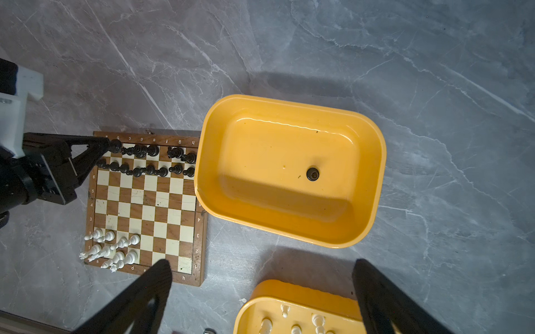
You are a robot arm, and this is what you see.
To keep clear of the white pawn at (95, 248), which way should the gripper head, left or right, from the camera's view? Right
To separate the white pawn from the gripper, is it good advice to move the white pawn toward the camera image's right? No
